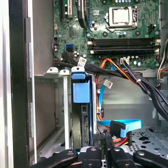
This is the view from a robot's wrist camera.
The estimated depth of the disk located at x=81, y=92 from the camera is 7.3 in.
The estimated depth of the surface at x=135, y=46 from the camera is 12.1 in.
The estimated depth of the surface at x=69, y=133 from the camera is 7.5 in.
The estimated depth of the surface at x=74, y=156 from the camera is 4.1 in.
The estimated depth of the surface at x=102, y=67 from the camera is 11.0 in.
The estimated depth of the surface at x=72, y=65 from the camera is 10.6 in.
